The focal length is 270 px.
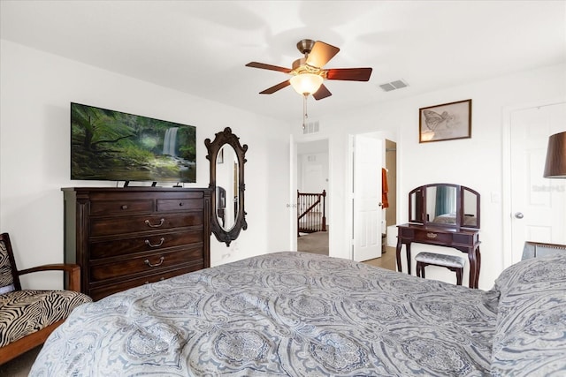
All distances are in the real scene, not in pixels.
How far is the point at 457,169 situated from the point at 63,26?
408 cm

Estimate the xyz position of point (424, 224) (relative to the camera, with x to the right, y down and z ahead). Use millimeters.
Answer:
(1748, 449, 3377)

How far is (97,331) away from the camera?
97 cm

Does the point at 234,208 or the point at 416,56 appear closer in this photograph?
the point at 416,56

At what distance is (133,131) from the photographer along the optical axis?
9.45 feet

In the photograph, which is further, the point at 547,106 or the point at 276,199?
the point at 276,199

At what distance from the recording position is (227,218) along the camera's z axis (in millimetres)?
3990

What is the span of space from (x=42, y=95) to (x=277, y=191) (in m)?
3.26

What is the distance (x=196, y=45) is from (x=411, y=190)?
302 cm

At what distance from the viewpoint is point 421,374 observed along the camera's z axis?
0.74 m

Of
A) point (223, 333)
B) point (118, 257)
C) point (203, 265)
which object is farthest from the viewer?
point (203, 265)

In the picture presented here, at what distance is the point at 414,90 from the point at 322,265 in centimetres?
268

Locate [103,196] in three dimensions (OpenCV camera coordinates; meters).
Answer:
(-1.52, 0.07, 2.32)

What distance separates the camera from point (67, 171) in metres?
2.58

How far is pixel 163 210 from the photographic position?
108 inches

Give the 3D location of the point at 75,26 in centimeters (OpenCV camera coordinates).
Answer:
(-158, -123, 207)

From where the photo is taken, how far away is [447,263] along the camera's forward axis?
2.96m

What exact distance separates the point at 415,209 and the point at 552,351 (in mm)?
3116

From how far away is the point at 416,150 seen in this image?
3568 millimetres

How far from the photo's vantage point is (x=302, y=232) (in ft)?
26.0

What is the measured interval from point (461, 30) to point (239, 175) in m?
3.05

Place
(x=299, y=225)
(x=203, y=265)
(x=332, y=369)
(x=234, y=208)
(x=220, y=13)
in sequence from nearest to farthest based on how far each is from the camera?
1. (x=332, y=369)
2. (x=220, y=13)
3. (x=203, y=265)
4. (x=234, y=208)
5. (x=299, y=225)

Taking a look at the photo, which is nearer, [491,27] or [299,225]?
[491,27]
